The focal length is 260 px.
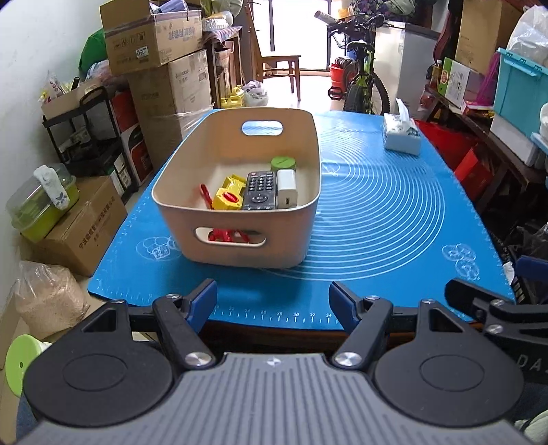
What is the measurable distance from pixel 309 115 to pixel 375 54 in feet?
6.18

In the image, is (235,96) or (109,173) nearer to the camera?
(109,173)

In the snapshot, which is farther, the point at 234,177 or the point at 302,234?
the point at 234,177

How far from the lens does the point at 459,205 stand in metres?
0.42

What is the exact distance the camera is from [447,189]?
0.46 meters

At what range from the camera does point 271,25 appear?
8.021 feet

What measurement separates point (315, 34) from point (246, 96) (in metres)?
1.73

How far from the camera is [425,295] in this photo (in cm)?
29.5

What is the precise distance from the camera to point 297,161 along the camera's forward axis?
0.50 metres

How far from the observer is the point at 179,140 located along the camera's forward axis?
1.13 metres

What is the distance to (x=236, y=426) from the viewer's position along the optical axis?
0.124 ft

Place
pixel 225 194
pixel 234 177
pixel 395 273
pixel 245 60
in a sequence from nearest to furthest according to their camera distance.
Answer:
1. pixel 395 273
2. pixel 225 194
3. pixel 234 177
4. pixel 245 60

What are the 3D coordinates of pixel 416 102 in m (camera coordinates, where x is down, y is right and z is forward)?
(-0.798, 0.924, 1.359)

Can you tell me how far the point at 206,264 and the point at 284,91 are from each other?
242.7cm

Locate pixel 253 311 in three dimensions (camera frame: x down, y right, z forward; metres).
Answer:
(0.105, -0.026, 0.296)

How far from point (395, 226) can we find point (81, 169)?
1.28 metres

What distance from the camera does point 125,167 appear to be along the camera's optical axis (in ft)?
3.68
